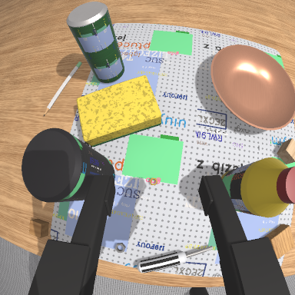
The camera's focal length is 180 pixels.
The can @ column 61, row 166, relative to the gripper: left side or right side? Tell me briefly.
Left!
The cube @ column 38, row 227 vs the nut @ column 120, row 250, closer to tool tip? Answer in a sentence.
The nut is closer.
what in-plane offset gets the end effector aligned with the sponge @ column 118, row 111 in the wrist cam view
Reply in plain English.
Needs 0.047m to the left and 0.007m up to point at the sponge @ column 118, row 111.
